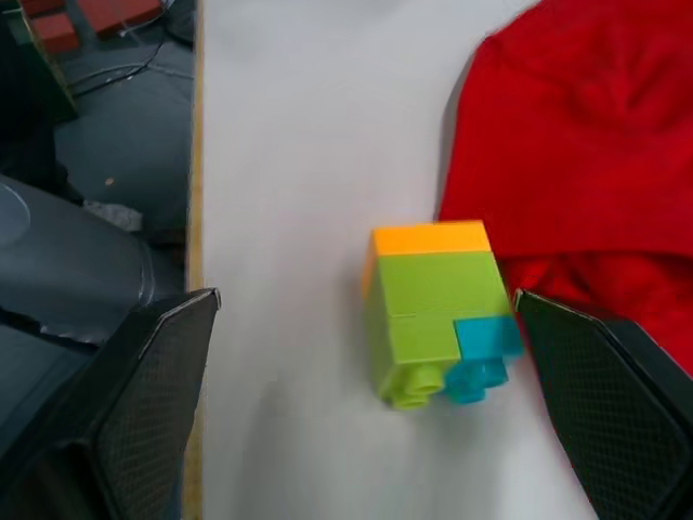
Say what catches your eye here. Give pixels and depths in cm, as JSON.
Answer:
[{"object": "small yellow-green toy block", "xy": [435, 310], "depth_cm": 10.8}]

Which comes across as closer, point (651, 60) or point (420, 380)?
point (420, 380)

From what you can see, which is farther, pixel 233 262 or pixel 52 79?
pixel 52 79

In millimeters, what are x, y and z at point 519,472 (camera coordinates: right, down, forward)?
(47, 58, 113)

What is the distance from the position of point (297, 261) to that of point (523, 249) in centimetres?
7.8

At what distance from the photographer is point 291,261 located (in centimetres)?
15.0

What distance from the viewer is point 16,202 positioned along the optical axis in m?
0.280

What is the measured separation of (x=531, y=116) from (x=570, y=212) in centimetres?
5.6

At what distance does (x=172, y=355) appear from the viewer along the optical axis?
7.4 cm

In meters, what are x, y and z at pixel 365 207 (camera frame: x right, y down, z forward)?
(0.008, -0.019, 0.164)

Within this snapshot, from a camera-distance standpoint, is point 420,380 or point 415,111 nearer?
point 420,380

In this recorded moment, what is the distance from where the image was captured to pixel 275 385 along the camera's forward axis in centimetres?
12.7

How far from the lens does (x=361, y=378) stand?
12.7cm

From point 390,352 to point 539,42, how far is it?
194mm

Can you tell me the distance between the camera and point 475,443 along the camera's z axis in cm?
11.7

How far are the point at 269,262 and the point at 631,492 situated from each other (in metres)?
0.116

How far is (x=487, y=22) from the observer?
0.235 metres

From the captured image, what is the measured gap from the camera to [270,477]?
0.114 metres
